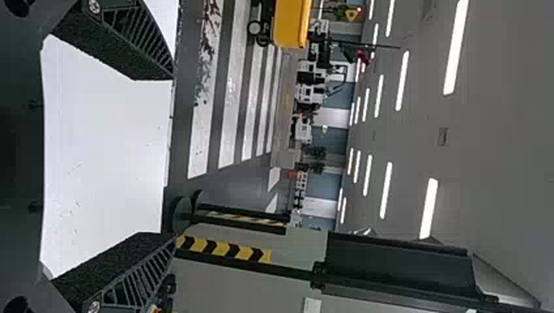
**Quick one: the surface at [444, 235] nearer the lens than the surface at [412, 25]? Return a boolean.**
true

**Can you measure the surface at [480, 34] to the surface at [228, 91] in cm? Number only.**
291

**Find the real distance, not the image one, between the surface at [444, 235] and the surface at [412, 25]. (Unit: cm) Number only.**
448

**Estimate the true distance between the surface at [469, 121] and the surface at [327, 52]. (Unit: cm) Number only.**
701

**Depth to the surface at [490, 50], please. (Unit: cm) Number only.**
292

